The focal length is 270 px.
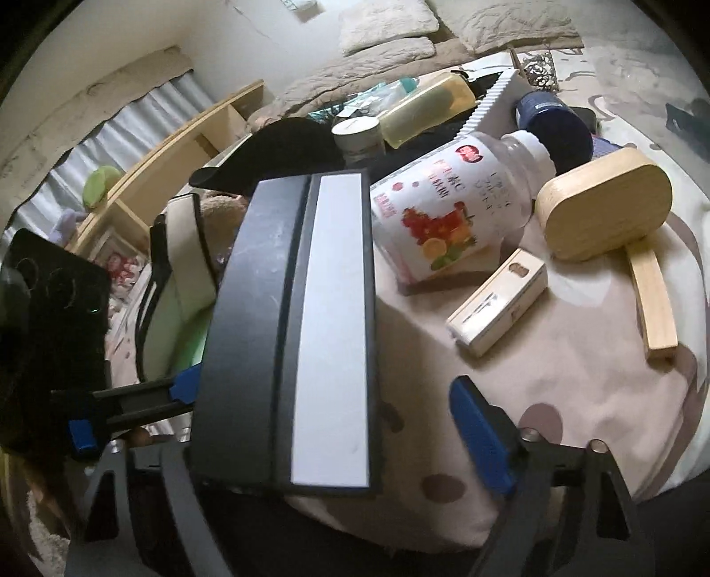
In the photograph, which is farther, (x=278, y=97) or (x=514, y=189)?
(x=278, y=97)

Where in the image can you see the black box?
(328,310)

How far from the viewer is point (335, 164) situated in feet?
0.86

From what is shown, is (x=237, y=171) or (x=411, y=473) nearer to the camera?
(x=411, y=473)

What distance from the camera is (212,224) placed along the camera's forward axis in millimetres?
320

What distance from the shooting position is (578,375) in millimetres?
87

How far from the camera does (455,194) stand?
0.12 meters

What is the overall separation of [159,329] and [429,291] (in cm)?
26.7

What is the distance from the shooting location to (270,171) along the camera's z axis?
0.24m

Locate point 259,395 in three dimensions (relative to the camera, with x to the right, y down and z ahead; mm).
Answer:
(-24, 22, 61)

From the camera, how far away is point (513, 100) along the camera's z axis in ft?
0.47

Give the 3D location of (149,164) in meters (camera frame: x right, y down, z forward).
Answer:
(-0.677, -0.458, 0.605)

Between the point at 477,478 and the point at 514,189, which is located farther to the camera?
the point at 514,189

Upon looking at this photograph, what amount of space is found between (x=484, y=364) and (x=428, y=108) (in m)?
0.27

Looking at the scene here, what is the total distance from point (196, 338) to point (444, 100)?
38.8cm

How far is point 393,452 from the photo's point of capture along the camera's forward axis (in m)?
0.12

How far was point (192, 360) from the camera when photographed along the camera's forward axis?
0.27m

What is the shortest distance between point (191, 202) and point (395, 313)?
0.24m
